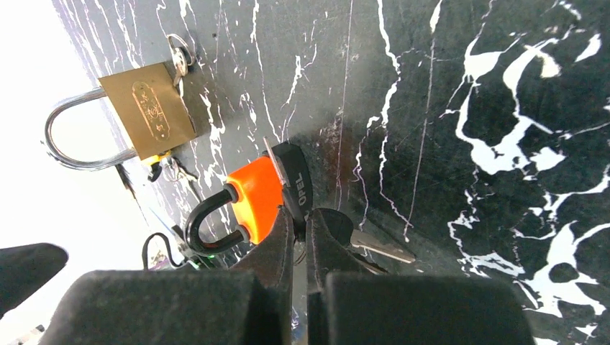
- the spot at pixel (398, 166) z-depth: 13.0 centimeters
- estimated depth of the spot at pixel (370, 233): 16.3 centimeters
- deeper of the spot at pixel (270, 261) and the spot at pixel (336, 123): the spot at pixel (336, 123)
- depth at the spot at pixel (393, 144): 12.7 centimeters
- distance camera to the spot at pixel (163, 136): 25.2 centimeters
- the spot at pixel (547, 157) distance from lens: 9.0 centimeters
